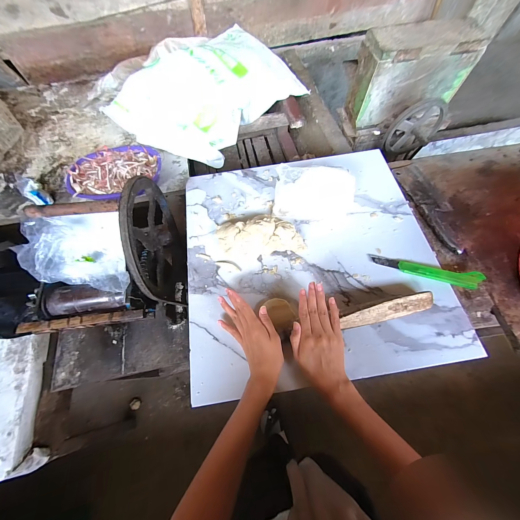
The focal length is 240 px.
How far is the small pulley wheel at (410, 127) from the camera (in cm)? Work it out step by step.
Edge pixels: (439, 98), (392, 155)
Real size ≈ 25.3 cm
Size in the image = √((439 - 392)² + (155 - 98)²) = 74 px
Depth = focal length · real size / size in the image = 240 · 25.3 / 74 = 82.1 cm
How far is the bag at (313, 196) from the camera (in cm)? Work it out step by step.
Edge pixels: (274, 192), (355, 192)
Real size ≈ 16.9 cm
Size in the image = 355 - 274 = 81 px
Depth = focal length · real size / size in the image = 240 · 16.9 / 81 = 50.1 cm
